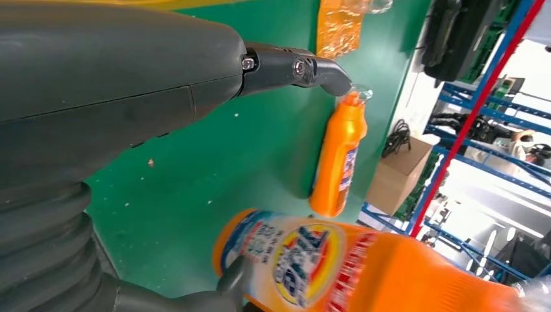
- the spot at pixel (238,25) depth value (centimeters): 27.9
